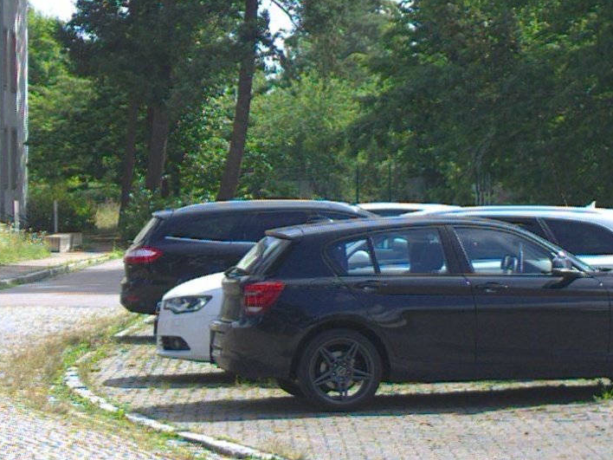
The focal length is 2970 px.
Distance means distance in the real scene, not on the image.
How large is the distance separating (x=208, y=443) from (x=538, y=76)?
162 feet

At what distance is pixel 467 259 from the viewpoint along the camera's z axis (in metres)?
22.9

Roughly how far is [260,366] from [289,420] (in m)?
1.21

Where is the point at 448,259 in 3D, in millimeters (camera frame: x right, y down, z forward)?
(1102, 225, 23125)

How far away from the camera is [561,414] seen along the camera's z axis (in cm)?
2185

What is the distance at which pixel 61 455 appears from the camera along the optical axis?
59.8 ft

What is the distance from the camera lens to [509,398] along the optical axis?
2339 centimetres

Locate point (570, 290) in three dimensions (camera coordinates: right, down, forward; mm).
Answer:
(2002, 456, 22632)

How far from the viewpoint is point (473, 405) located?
22767 millimetres

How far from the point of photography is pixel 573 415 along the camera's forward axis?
21.7 metres

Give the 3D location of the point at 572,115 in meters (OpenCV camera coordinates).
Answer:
(6.28, -2.69, 70.50)

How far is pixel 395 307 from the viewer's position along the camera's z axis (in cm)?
2244

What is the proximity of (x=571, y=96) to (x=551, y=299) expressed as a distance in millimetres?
47864

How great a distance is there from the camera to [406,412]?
22233mm

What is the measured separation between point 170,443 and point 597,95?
157ft

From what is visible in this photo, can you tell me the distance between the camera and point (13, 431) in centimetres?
1974
